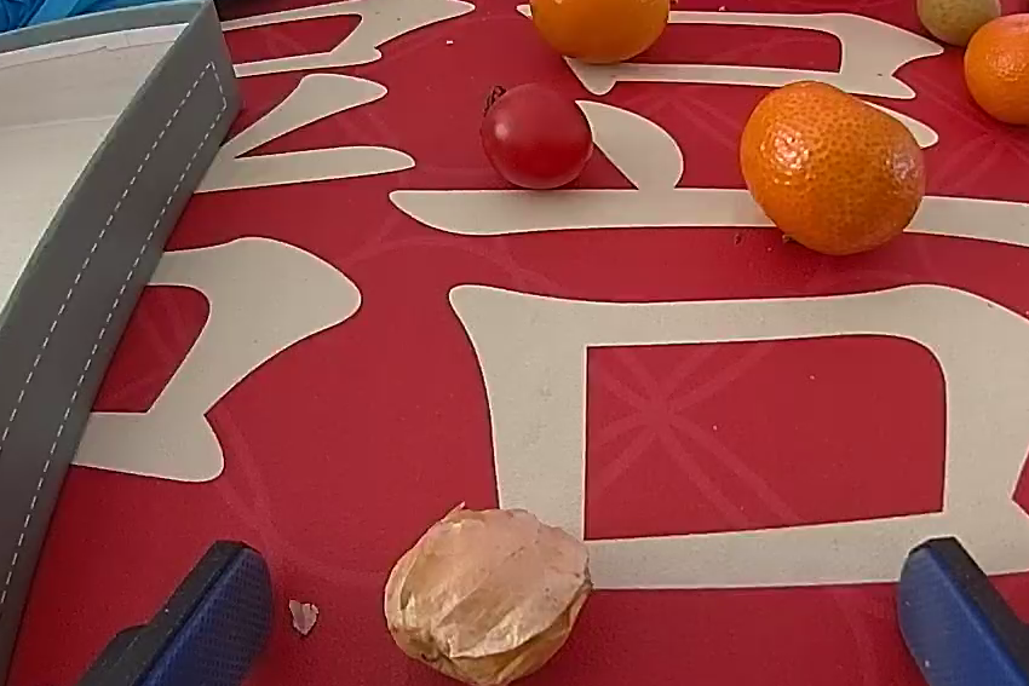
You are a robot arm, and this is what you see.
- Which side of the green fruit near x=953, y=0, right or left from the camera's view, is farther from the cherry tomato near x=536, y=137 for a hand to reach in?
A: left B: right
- B
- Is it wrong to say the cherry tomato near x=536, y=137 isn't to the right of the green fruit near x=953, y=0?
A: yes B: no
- B
